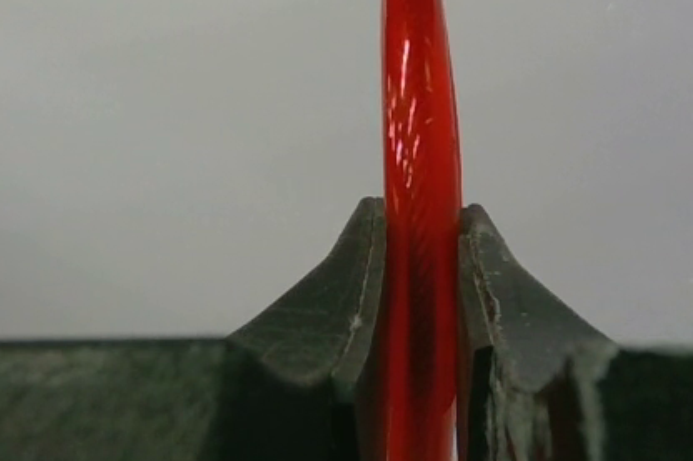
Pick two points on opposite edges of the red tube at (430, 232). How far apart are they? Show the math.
Real size: about 1.2 cm
Endpoints: (387, 232), (457, 233)
Size in the image = sqrt((457 - 387)^2 + (233 - 232)^2) = 70 px
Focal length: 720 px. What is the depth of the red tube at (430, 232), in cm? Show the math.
Depth = focal length * real size / size in the image = 720 * 1.2 / 70 = 12.3 cm
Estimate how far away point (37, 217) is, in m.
0.636
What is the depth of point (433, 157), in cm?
12.5
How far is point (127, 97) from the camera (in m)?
0.645
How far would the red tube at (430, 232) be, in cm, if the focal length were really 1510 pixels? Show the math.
Depth = focal length * real size / size in the image = 1510 * 1.2 / 70 = 25.9 cm
